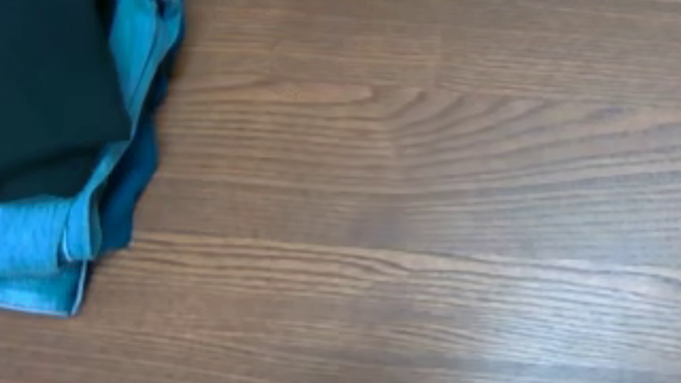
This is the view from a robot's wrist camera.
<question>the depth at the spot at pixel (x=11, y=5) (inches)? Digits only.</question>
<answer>18</answer>
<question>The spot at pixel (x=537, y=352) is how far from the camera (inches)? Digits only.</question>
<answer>18</answer>
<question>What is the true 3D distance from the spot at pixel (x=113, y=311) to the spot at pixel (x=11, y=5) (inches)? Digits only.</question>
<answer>8</answer>
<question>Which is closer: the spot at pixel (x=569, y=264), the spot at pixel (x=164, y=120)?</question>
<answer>spot at pixel (x=569, y=264)</answer>
